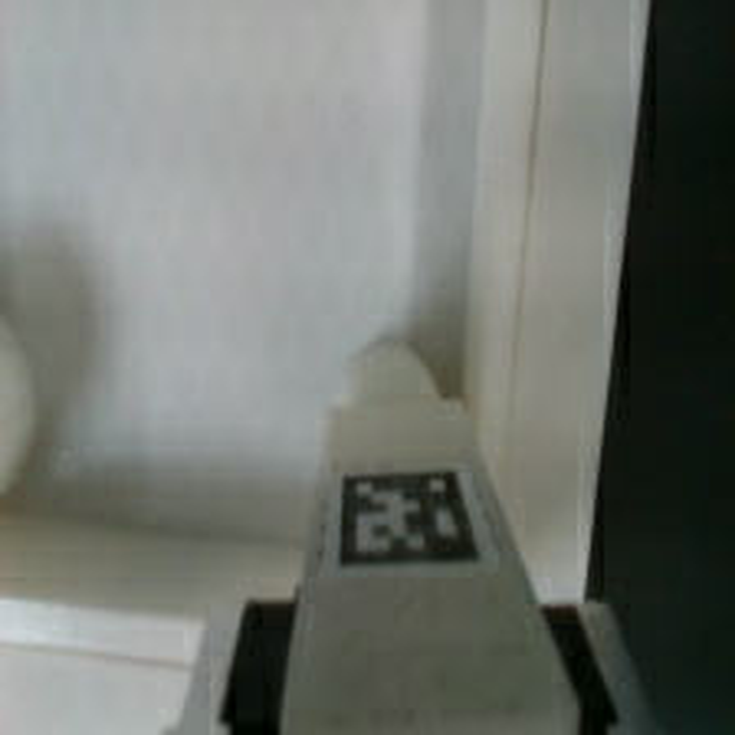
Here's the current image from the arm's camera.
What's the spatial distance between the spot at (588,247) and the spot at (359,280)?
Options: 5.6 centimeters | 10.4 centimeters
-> 5.6 centimeters
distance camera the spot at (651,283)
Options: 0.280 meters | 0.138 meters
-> 0.138 meters
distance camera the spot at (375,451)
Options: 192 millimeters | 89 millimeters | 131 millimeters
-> 89 millimeters
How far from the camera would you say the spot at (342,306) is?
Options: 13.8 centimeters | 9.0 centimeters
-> 13.8 centimeters
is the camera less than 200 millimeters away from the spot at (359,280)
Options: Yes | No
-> Yes
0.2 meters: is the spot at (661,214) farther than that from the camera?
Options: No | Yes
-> No
